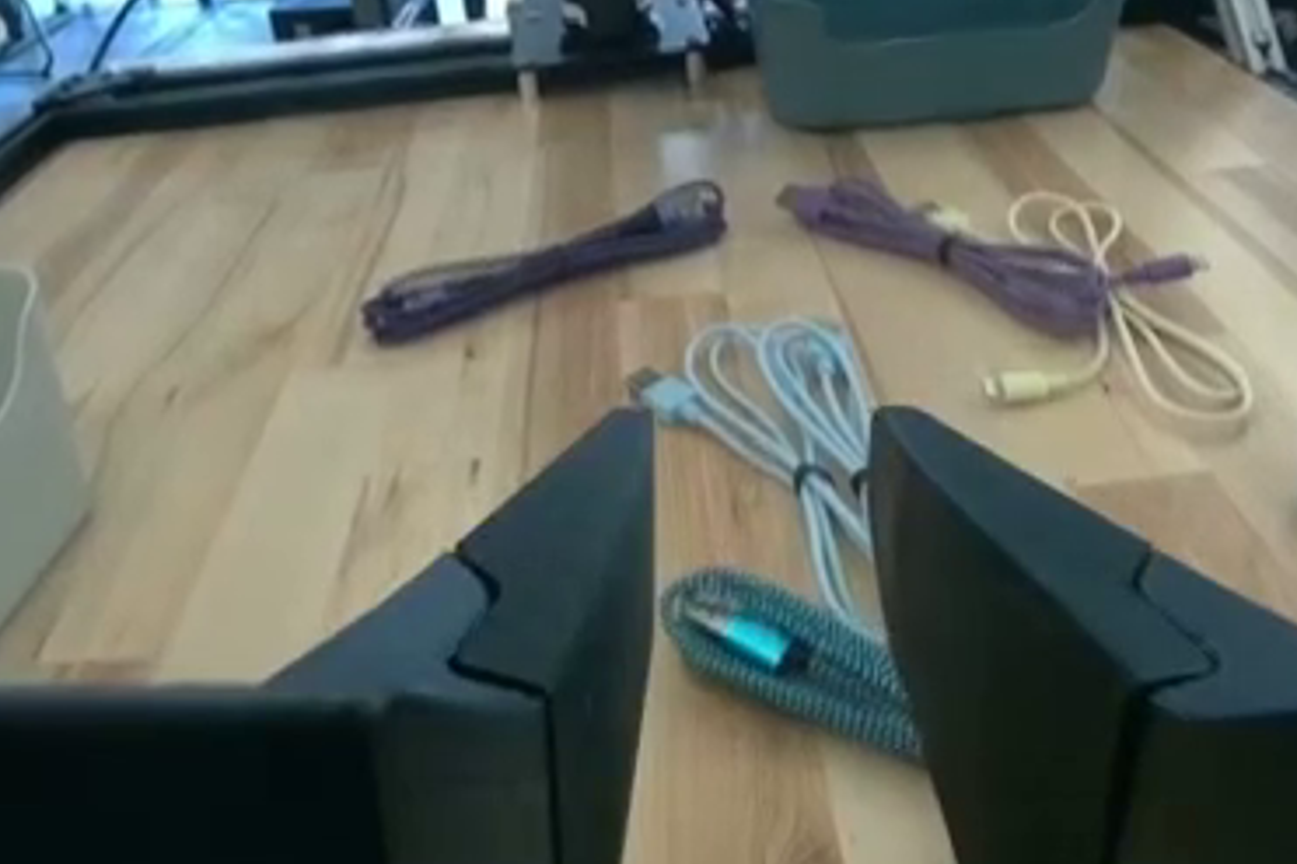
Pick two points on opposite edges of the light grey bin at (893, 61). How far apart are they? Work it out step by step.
Physical size ≈ 18.8 cm
Opposite edges: (759, 38), (1122, 5)
Size in pixels = √((1122 − 759)² + (38 − 5)²) = 364 px
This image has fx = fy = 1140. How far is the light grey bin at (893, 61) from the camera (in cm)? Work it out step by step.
Depth = focal length × physical size / size in pixels = 1140 × 18.8 / 364 = 58.9 cm
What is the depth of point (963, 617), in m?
0.082
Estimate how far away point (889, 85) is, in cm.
60.5
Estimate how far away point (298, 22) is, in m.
2.684
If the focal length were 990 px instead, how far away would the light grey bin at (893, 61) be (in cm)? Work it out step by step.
Depth = focal length × physical size / size in pixels = 990 × 18.8 / 364 = 51.1 cm
